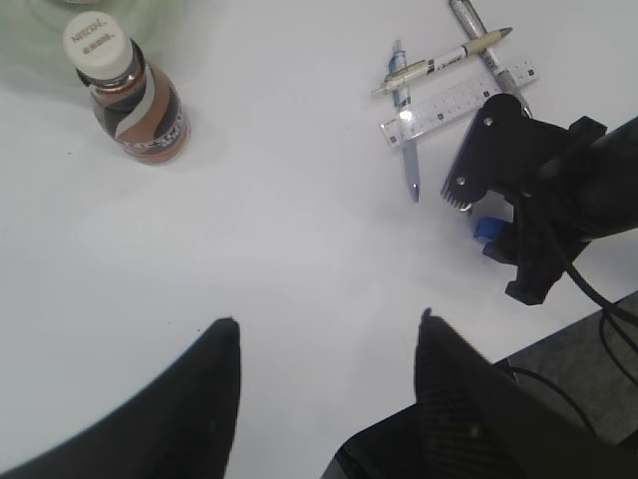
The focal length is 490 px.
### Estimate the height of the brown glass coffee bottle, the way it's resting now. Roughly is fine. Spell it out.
One hundred sixty-six millimetres.

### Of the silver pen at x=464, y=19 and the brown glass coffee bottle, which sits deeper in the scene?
The silver pen.

